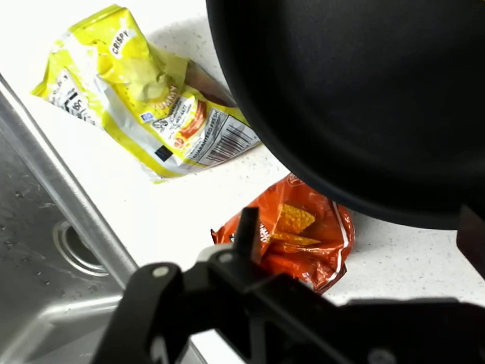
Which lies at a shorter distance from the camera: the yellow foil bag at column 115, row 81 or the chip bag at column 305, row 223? yellow foil bag
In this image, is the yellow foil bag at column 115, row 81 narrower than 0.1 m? Yep
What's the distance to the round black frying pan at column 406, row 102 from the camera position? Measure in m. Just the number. 0.256
